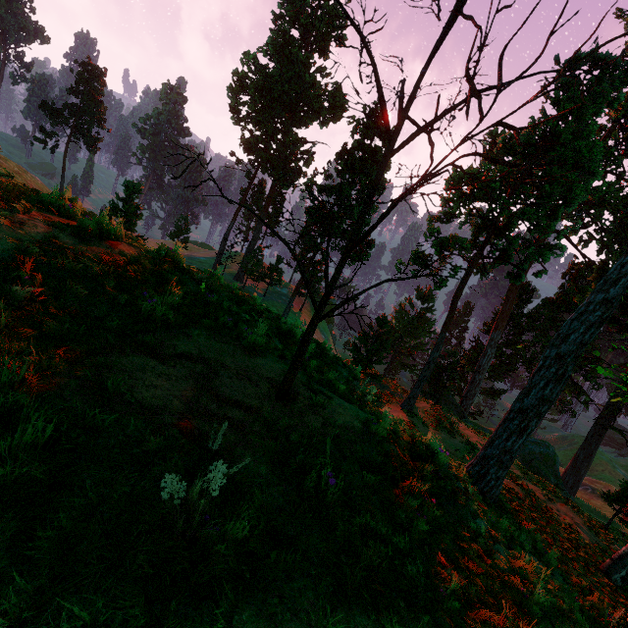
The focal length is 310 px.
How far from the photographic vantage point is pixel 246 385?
14.8 feet

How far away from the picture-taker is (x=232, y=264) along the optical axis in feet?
185

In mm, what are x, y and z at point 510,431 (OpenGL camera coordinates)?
(6696, -3991, -10688)

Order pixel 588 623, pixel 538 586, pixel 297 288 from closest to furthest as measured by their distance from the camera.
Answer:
pixel 538 586 → pixel 588 623 → pixel 297 288

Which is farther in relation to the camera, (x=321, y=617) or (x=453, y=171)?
(x=453, y=171)

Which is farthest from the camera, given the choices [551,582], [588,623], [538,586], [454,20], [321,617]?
[588,623]

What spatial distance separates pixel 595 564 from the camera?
37.5ft

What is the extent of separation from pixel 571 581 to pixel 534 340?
40.6 meters

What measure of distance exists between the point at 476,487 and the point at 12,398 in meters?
12.9

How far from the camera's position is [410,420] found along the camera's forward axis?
65.5ft

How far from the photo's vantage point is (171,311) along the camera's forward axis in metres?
4.48

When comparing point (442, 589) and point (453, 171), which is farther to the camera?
point (453, 171)

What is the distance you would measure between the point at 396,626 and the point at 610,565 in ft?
48.4

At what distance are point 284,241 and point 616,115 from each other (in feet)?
148

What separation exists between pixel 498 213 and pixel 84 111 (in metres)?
64.7

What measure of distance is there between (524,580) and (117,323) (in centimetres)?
704

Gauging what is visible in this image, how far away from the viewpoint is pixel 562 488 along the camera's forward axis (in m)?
26.8

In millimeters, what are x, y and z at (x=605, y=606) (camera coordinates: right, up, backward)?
(7844, -7871, -8438)

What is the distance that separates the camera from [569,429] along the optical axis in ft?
255

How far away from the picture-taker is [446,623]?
300 cm

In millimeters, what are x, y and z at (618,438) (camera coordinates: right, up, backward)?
(71500, -29130, -73688)

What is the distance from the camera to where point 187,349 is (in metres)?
4.49
